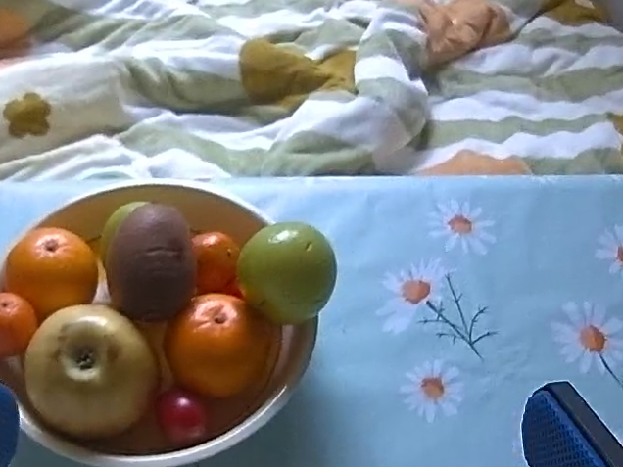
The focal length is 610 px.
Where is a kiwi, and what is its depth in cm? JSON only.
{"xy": [149, 258], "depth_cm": 30.8}
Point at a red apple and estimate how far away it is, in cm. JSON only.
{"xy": [181, 417], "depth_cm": 29.3}
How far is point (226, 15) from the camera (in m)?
1.017
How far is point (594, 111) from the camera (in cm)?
82.8
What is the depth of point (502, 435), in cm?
32.3
